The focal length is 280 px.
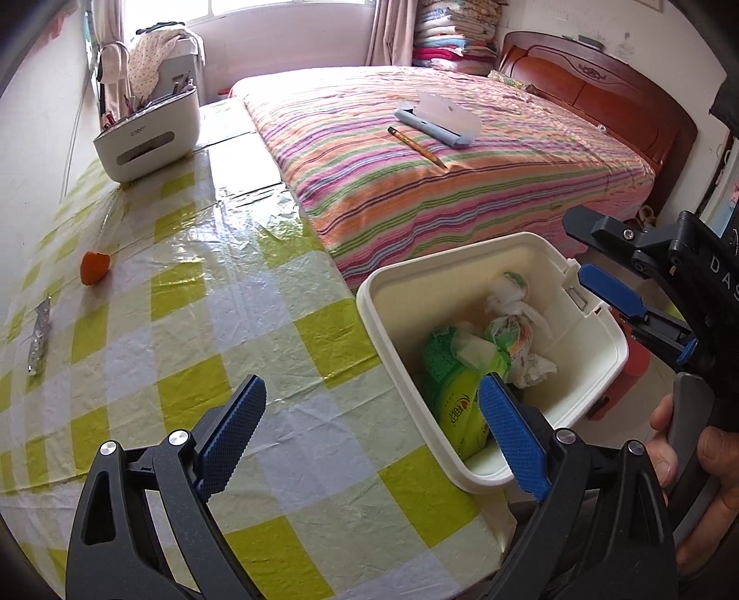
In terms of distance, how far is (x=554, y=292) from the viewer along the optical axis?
0.855 feet

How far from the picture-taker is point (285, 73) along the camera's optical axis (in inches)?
38.31

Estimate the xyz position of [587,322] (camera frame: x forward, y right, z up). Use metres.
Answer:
(0.227, 0.220, -0.020)

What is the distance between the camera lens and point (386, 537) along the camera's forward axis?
0.11 meters

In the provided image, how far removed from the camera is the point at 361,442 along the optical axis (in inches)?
5.73

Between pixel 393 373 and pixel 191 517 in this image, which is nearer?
pixel 191 517

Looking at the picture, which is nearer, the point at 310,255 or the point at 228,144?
the point at 310,255

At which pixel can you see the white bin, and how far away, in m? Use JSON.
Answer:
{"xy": [466, 480], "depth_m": 0.125}

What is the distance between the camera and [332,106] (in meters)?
0.52

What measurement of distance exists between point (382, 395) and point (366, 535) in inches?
3.31

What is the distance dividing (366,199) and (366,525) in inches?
11.91

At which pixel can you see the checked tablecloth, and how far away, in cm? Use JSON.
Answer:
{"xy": [184, 286], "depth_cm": 20.6}

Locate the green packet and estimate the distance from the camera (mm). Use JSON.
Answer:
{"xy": [455, 392], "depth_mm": 253}

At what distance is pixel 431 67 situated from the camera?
1841 millimetres

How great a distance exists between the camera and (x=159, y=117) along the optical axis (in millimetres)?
276

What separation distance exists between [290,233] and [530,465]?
244 millimetres

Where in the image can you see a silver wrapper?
(39, 339)

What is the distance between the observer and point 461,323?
0.30 metres

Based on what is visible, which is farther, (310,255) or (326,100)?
(326,100)

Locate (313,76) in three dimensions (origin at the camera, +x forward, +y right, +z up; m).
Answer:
(0.844, -0.226, 0.896)

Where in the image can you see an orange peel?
(94,267)

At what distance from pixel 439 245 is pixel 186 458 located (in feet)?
1.23
